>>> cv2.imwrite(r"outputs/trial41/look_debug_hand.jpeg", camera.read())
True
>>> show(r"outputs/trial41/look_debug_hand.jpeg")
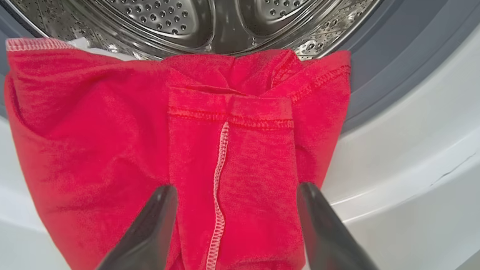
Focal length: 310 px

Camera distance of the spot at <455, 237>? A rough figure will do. 24 cm or so.
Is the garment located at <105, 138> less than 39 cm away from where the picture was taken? yep
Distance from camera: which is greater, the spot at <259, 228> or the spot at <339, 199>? The spot at <339, 199> is further away.
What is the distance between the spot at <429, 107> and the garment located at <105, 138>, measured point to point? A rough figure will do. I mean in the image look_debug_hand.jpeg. Approximately 20 cm.
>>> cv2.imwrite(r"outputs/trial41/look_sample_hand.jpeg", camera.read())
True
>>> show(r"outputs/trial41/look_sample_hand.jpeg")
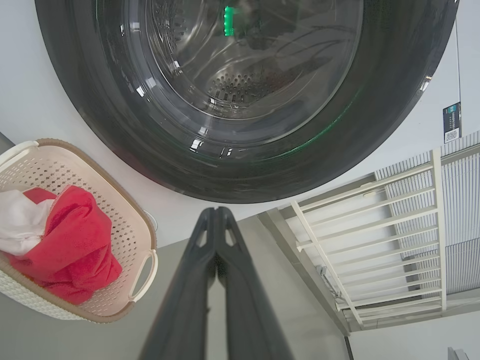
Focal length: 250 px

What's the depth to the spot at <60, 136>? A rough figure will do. That's 43 cm.
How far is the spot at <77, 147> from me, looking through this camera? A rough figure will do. Its depth is about 43 cm.
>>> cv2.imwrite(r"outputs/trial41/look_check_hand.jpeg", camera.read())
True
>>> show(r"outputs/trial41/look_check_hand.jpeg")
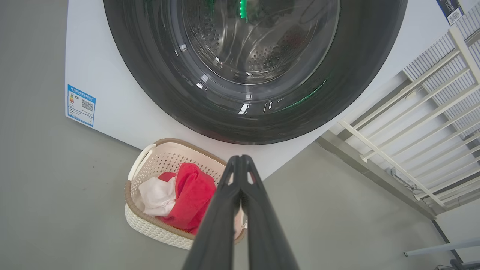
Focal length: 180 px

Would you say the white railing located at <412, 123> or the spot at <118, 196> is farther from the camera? The white railing located at <412, 123> is further away.
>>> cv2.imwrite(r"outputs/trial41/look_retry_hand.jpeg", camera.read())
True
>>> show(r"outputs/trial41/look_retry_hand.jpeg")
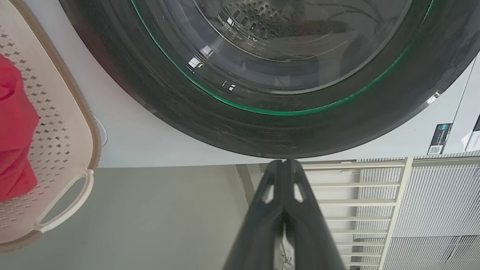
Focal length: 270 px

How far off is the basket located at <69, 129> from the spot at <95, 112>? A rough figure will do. Somewhere around 5 cm.
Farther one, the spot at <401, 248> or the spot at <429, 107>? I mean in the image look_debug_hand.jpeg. The farther one is the spot at <401, 248>.
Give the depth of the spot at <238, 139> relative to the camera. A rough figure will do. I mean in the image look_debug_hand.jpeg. About 19 cm from the camera.
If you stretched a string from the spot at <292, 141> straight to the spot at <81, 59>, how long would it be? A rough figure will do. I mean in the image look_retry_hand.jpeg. 33 cm or so.
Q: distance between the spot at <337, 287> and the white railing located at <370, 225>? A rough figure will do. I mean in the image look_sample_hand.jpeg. That's roughly 67 cm.
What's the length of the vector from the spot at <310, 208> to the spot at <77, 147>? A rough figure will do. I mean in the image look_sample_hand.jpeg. Around 153 cm.
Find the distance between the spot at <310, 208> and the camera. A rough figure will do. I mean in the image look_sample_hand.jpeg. I'd say 171 cm.
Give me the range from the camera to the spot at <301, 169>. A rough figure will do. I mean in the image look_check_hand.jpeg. Looks like 116 cm.
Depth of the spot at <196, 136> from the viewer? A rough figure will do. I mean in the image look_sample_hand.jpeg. Its depth is about 43 cm.
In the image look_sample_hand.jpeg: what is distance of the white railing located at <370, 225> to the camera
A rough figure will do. It's roughly 172 cm from the lens.
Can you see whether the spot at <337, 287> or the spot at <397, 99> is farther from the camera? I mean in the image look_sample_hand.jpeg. The spot at <337, 287>, I'd say.
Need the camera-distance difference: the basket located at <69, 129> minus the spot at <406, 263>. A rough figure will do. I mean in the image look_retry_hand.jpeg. -170 cm.
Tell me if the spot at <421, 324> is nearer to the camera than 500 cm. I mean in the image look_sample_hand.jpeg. yep
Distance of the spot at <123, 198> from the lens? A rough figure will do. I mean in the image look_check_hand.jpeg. About 46 cm.
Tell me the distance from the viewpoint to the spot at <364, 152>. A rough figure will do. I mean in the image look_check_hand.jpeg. 168 cm from the camera.
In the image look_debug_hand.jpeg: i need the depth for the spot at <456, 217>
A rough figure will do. Around 23 cm.
